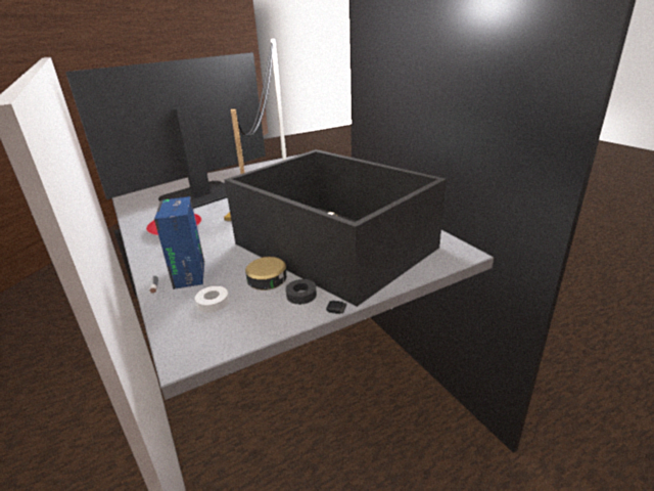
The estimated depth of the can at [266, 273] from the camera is 85 cm.
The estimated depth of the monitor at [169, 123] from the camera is 120 cm.
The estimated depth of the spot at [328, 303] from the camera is 79 cm.
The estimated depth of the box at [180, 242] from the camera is 83 cm.
